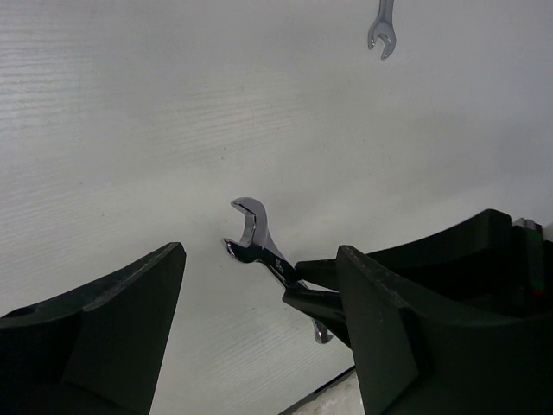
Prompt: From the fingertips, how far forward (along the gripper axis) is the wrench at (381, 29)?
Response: In the pointing direction, the distance still to close between the jaws and the wrench at (381, 29) is 10.9 in.

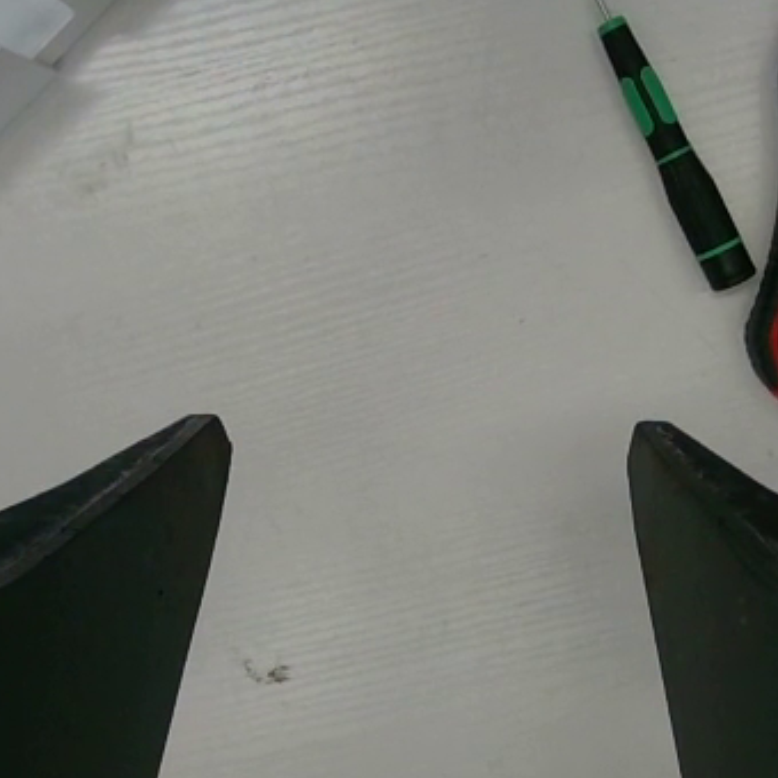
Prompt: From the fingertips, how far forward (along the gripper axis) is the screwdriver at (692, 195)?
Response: In the pointing direction, the distance still to close between the jaws and the screwdriver at (692, 195) is 5.6 in.

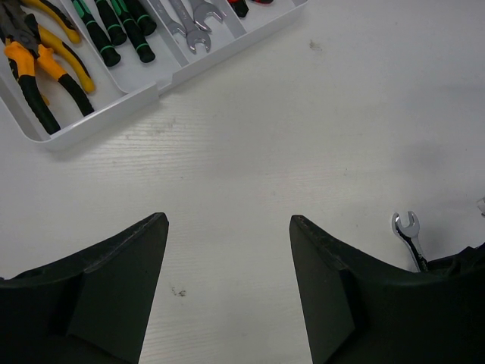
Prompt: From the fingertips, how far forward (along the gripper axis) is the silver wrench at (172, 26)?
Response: In the pointing direction, the distance still to close between the jaws and the silver wrench at (172, 26) is 11.3 in.

